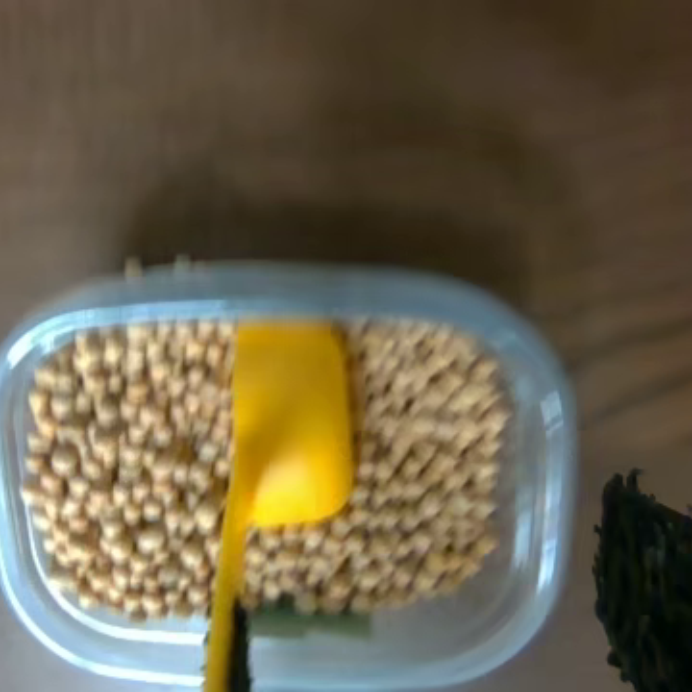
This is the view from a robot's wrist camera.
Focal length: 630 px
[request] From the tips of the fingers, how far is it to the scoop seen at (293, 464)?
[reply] 2.8 in
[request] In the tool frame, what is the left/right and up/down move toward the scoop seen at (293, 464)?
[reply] right 0.3 in; down 1.1 in
